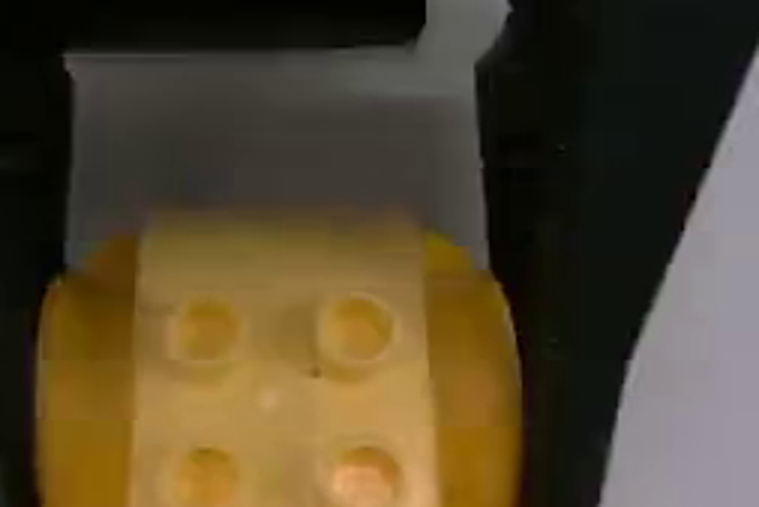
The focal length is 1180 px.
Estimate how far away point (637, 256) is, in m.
0.116
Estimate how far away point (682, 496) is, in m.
0.165
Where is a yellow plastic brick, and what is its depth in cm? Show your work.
Position in the image: (286, 400)
Endpoints: (133, 393), (430, 393)
Span in the image = 430 - 133 = 297 px
Physical span: about 3.2 cm
Distance = focal length * physical span / span in the image = 1180 * 3.2 / 297 = 12.7 cm
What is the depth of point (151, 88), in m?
0.189
